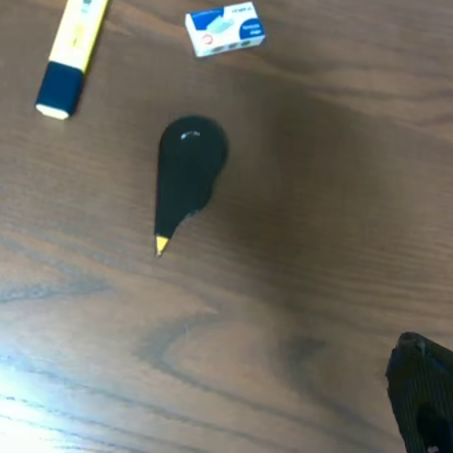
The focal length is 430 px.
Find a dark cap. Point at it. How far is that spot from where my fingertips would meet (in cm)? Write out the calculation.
Where the fingertips would meet: pixel (173, 370), depth ≈ 9.5 cm
Dark cap: pixel (61, 87), depth ≈ 28.8 cm
Forward = object depth - fingertip depth = 28.8 - 9.5 = 19.3 cm
Right of the fingertips ≈ -7.5 cm
Down from the fingertips ≈ -11.7 cm
Distance = sqrt(forward^2 + right^2 + down^2) = sqrt(19.3^2 + (-7.5)^2 + (-11.7)^2) = 23.8 cm
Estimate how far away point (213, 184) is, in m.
0.312
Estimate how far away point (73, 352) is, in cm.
27.7
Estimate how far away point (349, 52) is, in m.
0.351
